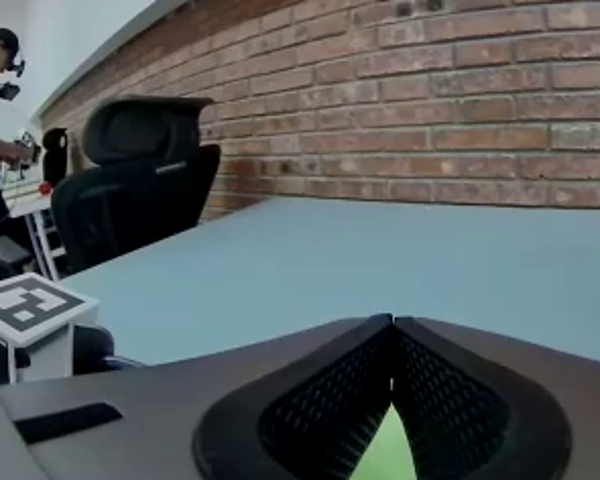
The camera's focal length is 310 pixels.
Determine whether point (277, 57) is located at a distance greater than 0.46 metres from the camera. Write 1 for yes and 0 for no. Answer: 1
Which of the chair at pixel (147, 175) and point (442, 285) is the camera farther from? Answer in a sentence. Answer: Given the chair at pixel (147, 175) and point (442, 285), the farther one from the lens is the chair at pixel (147, 175).
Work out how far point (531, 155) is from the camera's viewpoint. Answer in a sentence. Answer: Along the camera's viewing axis, point (531, 155) is 44.7 centimetres out.
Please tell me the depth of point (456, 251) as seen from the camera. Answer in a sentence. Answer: Point (456, 251) sits 42.5 centimetres from the camera.
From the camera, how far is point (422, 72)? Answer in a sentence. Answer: The depth of point (422, 72) is 52.3 centimetres.
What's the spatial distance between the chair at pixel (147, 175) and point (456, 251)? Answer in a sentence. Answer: The distance from the chair at pixel (147, 175) to point (456, 251) is 65.9 centimetres.
